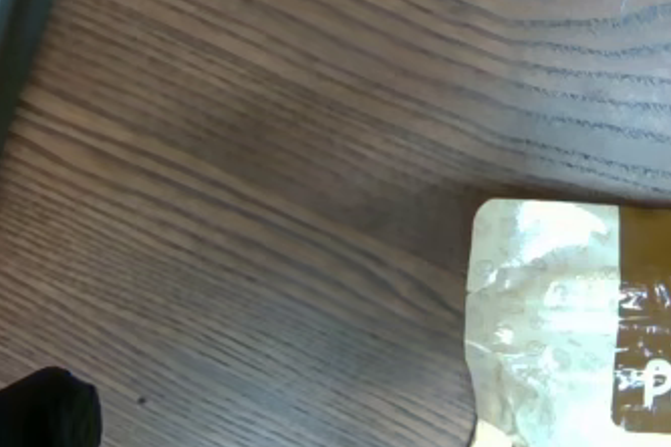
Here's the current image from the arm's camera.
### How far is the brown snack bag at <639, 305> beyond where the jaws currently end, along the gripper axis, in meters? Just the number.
0.082

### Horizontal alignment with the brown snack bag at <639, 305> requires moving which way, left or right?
right

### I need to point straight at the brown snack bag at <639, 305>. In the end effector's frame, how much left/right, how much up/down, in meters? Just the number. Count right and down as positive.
0.071, 0.044

